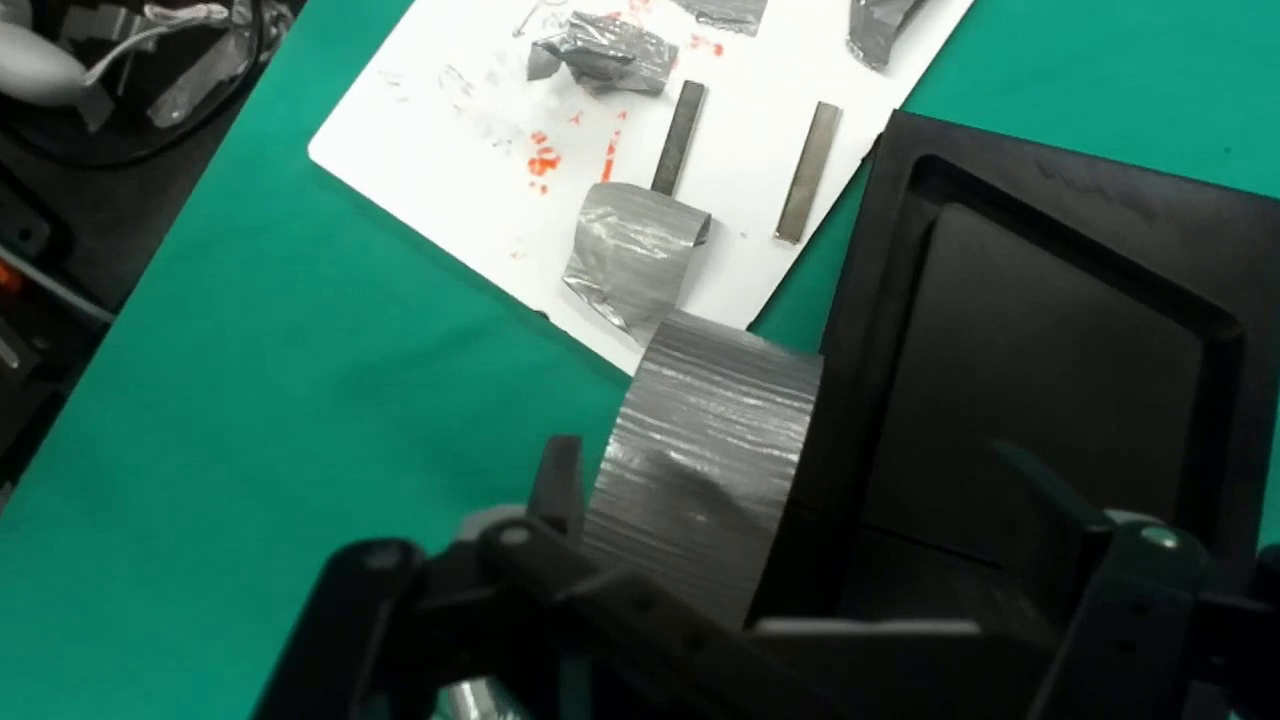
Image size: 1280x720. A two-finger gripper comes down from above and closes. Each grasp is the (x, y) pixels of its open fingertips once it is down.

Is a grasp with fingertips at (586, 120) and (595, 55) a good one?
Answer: Yes

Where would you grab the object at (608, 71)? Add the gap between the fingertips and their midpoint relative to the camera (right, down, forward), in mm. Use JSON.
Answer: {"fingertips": [[582, 133], [597, 43]], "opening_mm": 41, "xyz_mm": [-22, -113, 299]}

